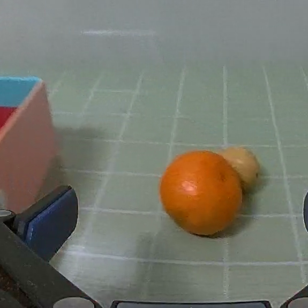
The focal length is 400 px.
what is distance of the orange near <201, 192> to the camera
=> around 180 millimeters
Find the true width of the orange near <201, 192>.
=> around 42 millimeters
